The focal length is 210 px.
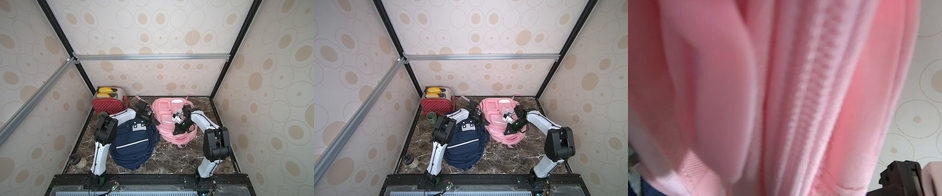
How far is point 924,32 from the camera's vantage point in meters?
0.515

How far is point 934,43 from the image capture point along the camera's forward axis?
511 mm

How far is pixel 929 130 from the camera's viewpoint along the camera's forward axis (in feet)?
1.870

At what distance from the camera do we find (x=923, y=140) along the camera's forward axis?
585 millimetres

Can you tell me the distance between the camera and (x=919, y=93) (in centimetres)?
55.6

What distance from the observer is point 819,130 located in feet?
0.234

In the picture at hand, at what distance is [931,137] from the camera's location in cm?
57.1

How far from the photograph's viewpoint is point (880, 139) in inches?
3.38

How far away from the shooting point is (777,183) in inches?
3.03
